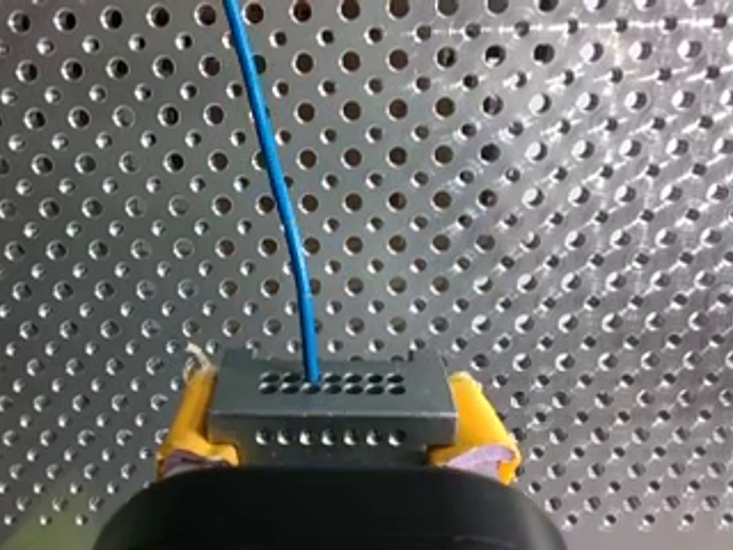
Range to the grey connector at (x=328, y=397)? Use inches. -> Close to 5.0 in.
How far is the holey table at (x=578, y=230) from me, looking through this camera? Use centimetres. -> Depth: 32.0 cm.
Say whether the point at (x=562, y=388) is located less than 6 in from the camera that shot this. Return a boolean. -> False
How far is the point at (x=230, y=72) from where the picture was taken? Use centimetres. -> I'd say 29.6 cm.
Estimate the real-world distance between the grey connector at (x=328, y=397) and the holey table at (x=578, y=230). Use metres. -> Roughly 0.223 m.
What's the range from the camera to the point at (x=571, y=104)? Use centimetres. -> Maybe 30.3 cm.
